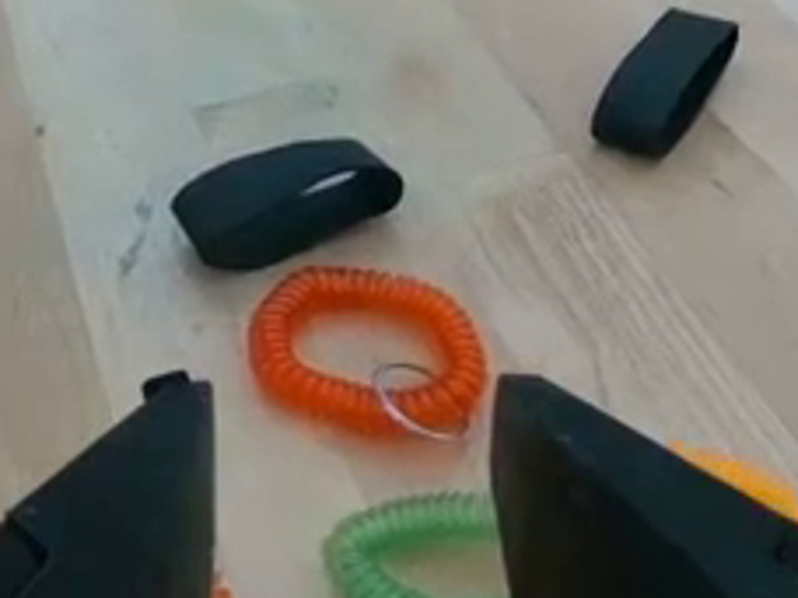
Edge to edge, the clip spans 29 millimeters.
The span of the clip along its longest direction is 53 millimeters.
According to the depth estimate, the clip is 287 millimeters from the camera.
